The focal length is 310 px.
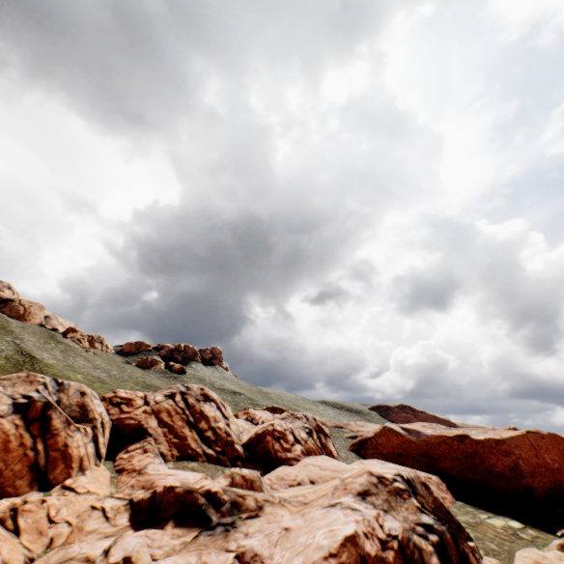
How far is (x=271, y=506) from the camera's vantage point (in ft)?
65.9

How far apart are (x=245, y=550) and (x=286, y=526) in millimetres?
2412

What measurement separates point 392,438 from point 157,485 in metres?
37.9

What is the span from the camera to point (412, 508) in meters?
17.2

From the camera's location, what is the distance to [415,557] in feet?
46.6

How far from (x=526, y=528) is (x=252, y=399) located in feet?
172

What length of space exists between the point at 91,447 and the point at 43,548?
9.97 m

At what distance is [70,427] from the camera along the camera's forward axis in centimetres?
2352

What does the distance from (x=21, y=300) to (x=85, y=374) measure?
122 ft

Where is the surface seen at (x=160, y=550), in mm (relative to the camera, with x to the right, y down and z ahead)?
(-6285, 14043, 15889)

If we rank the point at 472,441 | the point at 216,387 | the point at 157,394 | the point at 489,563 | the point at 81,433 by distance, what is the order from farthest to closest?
the point at 216,387 > the point at 472,441 > the point at 157,394 > the point at 81,433 > the point at 489,563

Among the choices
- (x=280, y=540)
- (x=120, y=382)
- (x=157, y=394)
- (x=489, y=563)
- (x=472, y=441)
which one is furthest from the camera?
(x=120, y=382)

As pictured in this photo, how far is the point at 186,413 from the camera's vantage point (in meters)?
34.6

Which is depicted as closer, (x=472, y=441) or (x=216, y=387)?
(x=472, y=441)

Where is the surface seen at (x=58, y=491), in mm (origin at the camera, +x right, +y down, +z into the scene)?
(-14831, 13980, 20471)

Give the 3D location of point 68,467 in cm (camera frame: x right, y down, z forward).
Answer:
(-1518, 1331, 2193)

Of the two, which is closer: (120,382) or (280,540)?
(280,540)

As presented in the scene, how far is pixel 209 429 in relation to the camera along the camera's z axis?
113 feet

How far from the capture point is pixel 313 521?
53.3ft

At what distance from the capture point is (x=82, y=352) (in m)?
67.4

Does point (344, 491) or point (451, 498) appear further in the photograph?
point (451, 498)

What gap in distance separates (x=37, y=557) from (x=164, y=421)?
1808cm

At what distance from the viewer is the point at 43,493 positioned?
791 inches
